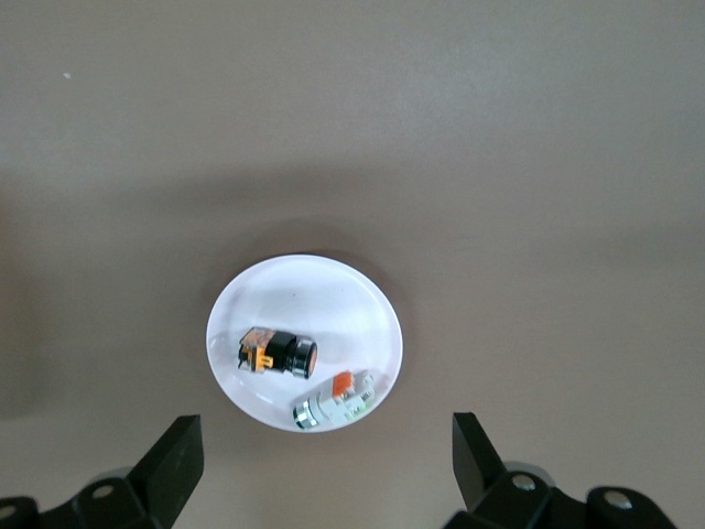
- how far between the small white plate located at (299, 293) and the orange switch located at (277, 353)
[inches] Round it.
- 2 in
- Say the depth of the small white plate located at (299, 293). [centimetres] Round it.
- 40 cm
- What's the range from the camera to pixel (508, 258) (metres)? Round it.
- 0.39 m
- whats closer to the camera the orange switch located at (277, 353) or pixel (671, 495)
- the orange switch located at (277, 353)
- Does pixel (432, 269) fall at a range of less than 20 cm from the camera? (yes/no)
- no
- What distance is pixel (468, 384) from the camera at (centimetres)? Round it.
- 43 cm
